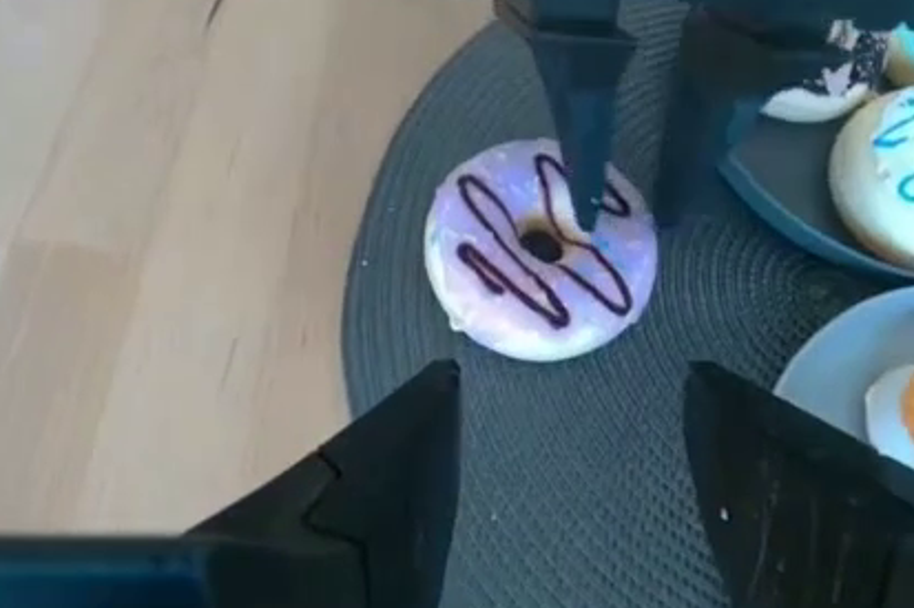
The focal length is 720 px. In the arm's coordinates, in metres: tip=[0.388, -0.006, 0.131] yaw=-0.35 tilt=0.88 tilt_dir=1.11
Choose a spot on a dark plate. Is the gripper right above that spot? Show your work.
Dark plate: at (775, 169)
Going straight down, the gripper lands at: (482, 557)
Offset right in the picture ≈ 0.118 m
Offset up in the picture ≈ 0.152 m
Picture right, in the arm's axes = (cos(yaw), sin(yaw)) = (cos(-0.35), sin(-0.35)) = (0.939, -0.343)
Picture up, in the arm's axes = (-sin(yaw), cos(yaw)) = (0.343, 0.939)
Move = offset right × picture right + offset up × picture up = 0.118 × (0.939, -0.343) + 0.152 × (0.343, 0.939) = (0.163, 0.102) m
Goal = tip + move = (0.388, -0.006) + (0.163, 0.102) = (0.551, 0.096) m
Length of the move = √(0.163² + 0.102²) = 0.192 m
Lined up (within 0.02 m)? 0.192 ≥ 0.02, so no
